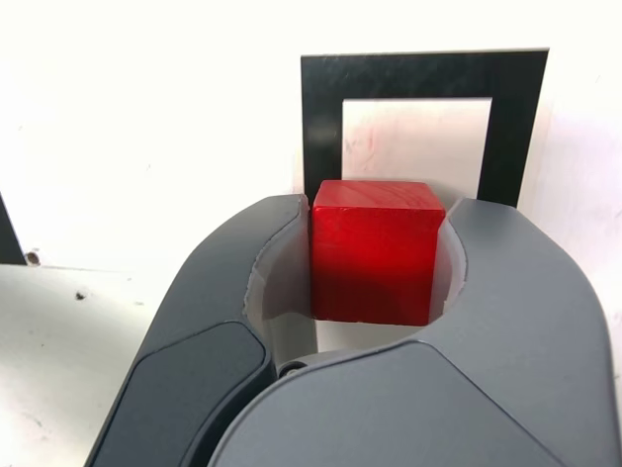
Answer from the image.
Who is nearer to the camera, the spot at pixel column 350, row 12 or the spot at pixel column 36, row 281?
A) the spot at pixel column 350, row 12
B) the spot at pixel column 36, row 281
A
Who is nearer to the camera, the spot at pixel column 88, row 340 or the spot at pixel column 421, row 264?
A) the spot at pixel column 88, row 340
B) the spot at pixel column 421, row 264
B
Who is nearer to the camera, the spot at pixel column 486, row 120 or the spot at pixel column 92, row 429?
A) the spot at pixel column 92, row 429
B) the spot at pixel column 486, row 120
B
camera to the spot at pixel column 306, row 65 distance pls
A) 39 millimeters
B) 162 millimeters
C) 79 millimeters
B
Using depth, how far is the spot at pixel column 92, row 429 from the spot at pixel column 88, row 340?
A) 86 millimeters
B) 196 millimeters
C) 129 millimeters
A
